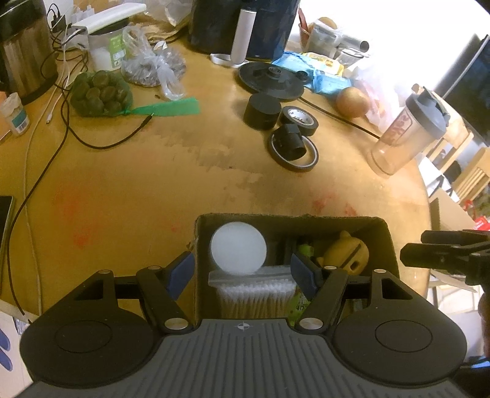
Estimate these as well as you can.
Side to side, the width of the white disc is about 4.9 cm.
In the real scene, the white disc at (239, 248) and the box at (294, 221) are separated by 6.3 cm, point to point.
